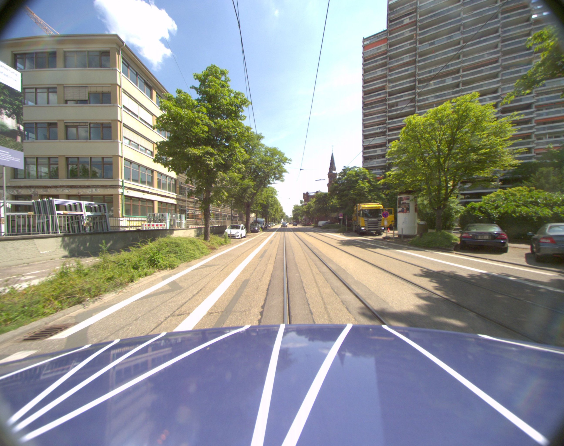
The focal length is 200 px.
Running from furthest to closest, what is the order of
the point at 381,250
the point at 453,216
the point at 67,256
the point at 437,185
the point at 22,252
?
the point at 453,216, the point at 437,185, the point at 381,250, the point at 67,256, the point at 22,252

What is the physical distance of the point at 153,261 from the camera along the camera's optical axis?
6.63 metres

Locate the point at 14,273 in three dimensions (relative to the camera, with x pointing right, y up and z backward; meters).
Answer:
(-8.56, -1.54, -6.32)

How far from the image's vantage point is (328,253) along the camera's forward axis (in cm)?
1065

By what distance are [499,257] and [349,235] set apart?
1626 cm

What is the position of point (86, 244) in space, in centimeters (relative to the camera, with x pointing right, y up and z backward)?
(-884, -88, -890)

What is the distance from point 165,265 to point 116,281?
164cm

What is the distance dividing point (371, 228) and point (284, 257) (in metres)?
15.6

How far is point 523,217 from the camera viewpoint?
13244mm

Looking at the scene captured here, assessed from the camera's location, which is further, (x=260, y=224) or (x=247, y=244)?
(x=260, y=224)

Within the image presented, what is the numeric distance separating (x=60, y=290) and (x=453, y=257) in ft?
46.1

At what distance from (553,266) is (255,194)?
2337 centimetres

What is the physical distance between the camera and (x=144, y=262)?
653 centimetres

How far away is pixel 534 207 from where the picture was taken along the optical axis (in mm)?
14822

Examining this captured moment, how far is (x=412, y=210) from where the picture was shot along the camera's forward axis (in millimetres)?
17416

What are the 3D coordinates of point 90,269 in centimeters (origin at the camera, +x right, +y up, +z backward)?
(-604, -138, -620)

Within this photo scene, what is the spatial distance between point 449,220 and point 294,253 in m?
19.2

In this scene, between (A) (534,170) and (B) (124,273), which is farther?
(A) (534,170)

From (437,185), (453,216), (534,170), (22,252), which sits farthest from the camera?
(534,170)

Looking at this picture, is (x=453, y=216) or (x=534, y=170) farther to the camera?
(x=534, y=170)

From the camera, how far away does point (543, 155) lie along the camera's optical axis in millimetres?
31642

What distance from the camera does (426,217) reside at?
21520 mm

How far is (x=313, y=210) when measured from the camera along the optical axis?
71369 mm
